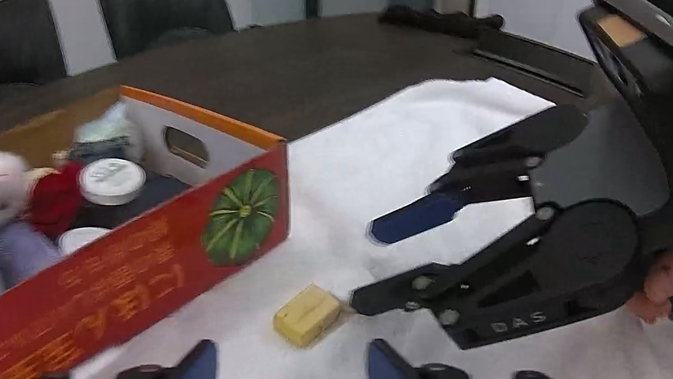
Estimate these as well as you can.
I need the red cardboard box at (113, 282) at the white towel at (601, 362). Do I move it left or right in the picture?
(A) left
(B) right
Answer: (B)
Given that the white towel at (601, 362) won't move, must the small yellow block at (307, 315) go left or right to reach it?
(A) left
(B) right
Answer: (B)
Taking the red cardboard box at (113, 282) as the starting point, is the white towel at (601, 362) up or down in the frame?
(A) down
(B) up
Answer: (A)
